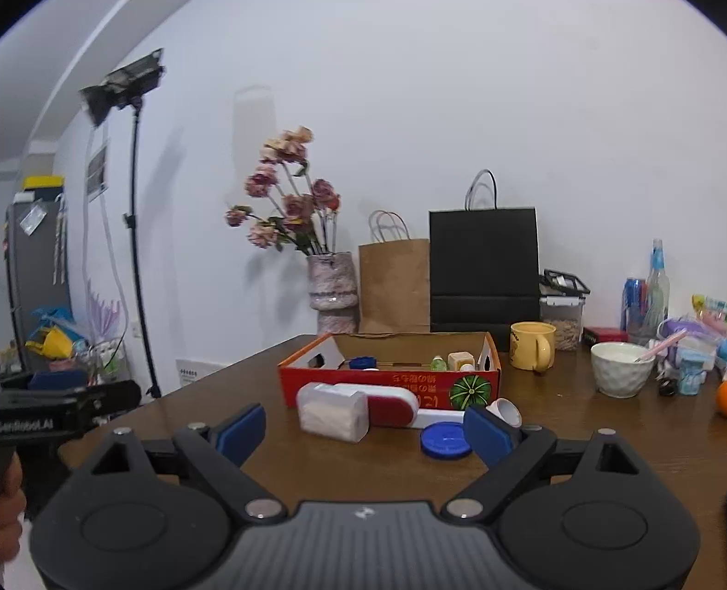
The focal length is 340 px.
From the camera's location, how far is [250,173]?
1.106 m

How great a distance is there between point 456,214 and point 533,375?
1.293ft

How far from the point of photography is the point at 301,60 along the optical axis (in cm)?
96.9

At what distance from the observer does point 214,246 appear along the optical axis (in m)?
1.216

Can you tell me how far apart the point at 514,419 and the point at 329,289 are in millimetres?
610

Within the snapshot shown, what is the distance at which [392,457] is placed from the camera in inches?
14.33

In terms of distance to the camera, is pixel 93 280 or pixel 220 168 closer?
pixel 220 168

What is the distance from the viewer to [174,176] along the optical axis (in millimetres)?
1280

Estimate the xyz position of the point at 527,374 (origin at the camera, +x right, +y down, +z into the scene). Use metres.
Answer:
(0.304, 0.142, 0.572)

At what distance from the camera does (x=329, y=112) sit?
3.139 ft

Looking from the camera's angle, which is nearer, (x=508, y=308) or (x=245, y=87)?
(x=508, y=308)

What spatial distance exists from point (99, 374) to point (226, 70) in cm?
163.9

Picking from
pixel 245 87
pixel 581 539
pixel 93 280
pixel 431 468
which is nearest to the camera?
pixel 581 539

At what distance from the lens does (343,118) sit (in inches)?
37.06

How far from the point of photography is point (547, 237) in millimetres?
764

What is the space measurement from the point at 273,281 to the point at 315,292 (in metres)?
0.275

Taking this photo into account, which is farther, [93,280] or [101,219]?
[93,280]

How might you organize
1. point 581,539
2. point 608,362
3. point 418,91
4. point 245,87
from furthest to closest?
point 245,87 > point 418,91 > point 608,362 > point 581,539

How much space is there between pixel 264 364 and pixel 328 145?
2.178 ft

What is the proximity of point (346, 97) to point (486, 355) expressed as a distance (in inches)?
33.11

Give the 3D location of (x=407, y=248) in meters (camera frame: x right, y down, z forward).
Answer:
(0.110, -0.119, 0.859)

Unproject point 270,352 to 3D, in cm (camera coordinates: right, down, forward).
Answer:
(-24.1, 14.8, 86.1)

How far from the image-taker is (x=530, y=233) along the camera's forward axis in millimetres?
680
